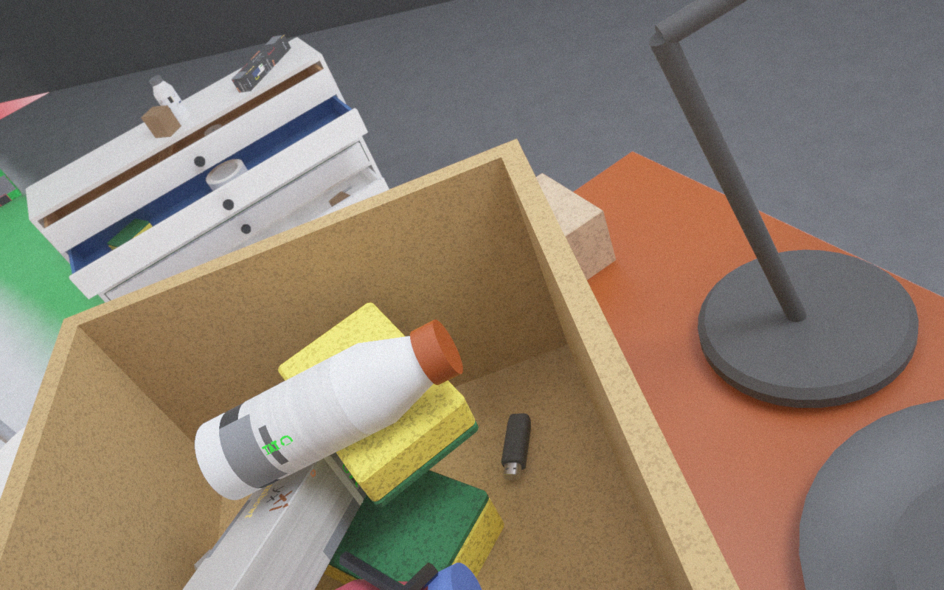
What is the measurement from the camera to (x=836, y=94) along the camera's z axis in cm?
184.0

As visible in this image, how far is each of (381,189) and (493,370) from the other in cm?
162.6

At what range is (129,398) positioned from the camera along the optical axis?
476 mm

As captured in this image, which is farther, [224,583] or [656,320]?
[656,320]

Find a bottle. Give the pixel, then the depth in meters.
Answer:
[323,410], 0.360 meters

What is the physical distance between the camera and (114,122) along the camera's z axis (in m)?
3.355

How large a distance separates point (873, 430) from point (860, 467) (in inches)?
0.97

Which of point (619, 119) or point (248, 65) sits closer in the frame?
point (248, 65)

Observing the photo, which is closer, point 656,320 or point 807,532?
point 807,532

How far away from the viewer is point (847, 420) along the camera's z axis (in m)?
0.434

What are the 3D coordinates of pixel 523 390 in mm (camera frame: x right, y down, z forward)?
(36, 67, 524)

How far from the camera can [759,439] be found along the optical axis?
44.3cm

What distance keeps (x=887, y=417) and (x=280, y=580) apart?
334 millimetres

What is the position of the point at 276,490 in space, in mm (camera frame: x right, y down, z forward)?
(-105, 105, 402)

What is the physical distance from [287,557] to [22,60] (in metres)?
4.408

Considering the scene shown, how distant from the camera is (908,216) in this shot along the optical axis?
149.3 cm

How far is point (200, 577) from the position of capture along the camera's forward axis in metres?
0.362

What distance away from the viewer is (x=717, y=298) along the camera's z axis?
50.7cm
